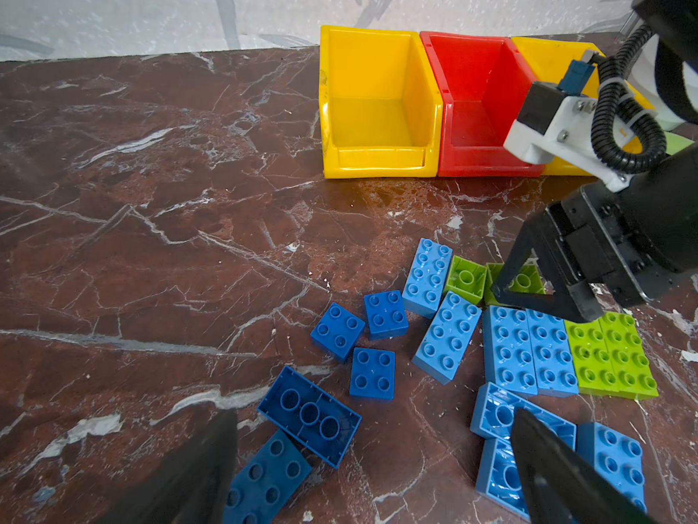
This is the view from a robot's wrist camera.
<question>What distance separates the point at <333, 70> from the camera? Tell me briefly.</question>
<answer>Approximately 0.383 m.</answer>
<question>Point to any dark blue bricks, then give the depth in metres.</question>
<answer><309, 415>, 0.204 m</answer>
